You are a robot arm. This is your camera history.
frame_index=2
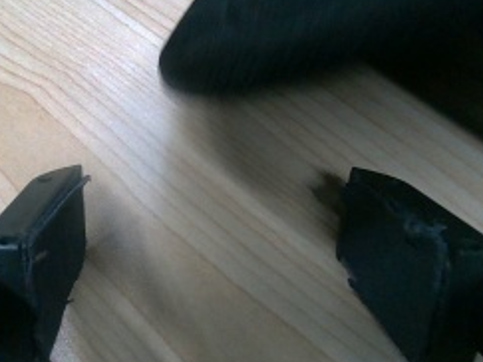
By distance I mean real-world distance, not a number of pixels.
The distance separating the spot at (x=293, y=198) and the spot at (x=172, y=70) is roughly five centimetres.
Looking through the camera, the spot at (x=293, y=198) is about twelve centimetres away.
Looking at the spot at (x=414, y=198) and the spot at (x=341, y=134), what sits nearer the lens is the spot at (x=414, y=198).
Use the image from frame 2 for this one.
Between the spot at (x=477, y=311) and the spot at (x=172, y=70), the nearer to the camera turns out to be the spot at (x=477, y=311).
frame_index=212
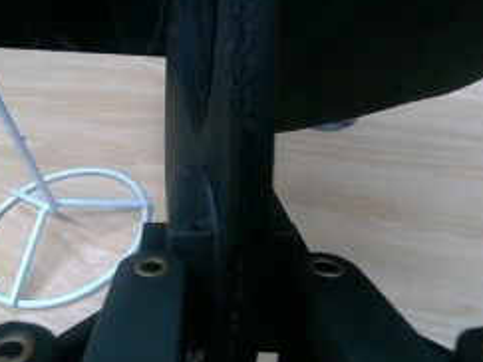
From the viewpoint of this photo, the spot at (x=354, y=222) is thirty centimetres away.
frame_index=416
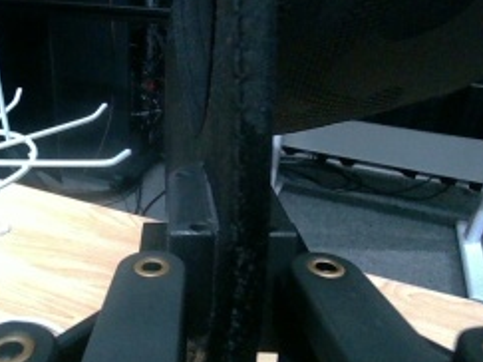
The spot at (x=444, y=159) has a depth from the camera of one hundred seventy centimetres.
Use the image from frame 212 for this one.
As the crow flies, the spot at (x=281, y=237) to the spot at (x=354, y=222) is twenty-three centimetres.
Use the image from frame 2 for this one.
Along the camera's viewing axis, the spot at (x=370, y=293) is nine centimetres out.
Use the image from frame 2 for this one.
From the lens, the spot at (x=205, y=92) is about fourteen centimetres away.
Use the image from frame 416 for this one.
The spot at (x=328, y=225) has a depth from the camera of one hundred eighty centimetres.
